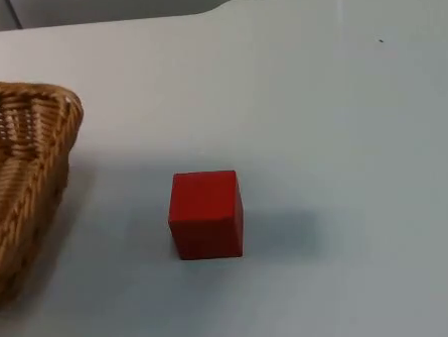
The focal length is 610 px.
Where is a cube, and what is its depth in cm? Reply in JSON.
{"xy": [205, 214], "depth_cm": 45.1}
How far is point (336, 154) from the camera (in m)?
0.559
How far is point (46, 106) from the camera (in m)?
0.502
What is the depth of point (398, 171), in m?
0.541
